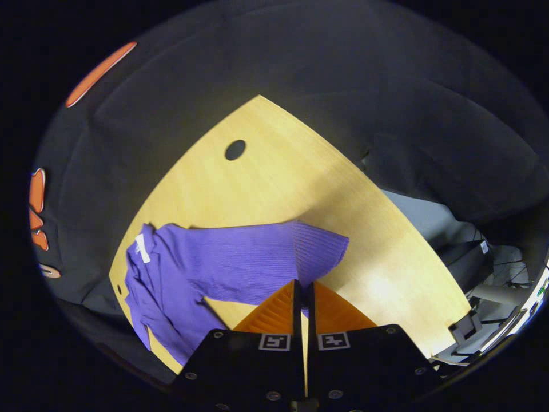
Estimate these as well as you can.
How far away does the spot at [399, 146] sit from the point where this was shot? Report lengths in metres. 0.564
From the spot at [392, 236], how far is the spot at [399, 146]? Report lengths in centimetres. 57.9
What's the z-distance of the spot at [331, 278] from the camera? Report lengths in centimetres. 22.6
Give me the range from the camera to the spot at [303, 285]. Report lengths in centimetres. 13.3
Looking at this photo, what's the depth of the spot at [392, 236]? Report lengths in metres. 0.207
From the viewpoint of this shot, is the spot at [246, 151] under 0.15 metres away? No
